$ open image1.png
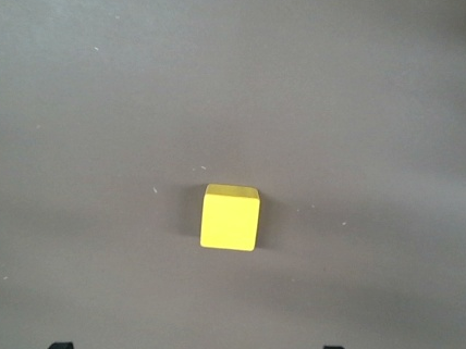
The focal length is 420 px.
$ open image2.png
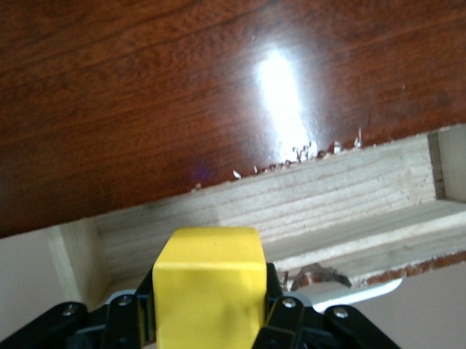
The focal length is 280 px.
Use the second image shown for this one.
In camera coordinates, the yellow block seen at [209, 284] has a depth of 4.9 inches.
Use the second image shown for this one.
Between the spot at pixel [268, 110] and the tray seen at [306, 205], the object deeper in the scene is the tray seen at [306, 205].
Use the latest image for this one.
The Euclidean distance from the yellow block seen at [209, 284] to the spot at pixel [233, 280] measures 0.4 inches.
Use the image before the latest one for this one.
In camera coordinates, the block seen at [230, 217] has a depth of 14.7 inches.
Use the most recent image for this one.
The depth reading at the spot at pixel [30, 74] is 5.5 inches.
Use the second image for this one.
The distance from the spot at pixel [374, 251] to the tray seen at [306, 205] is 2.5 inches.
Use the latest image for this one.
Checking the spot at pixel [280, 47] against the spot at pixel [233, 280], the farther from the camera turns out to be the spot at pixel [280, 47].
